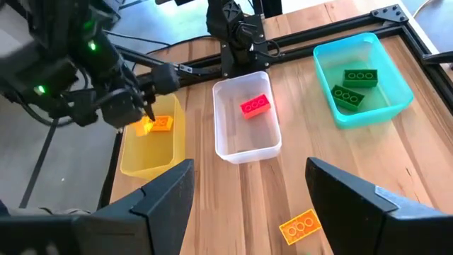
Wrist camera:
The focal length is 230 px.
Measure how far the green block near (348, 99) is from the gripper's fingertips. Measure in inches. 17.3
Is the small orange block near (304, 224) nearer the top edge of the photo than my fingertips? no
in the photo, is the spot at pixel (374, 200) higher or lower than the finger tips lower
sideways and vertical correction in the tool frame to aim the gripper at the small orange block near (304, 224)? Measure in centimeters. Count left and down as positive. -11.3, 22.9
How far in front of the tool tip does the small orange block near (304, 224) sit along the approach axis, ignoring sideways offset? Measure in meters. 0.206
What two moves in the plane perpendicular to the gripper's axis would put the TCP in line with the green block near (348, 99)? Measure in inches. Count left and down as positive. -9.2, 2.1
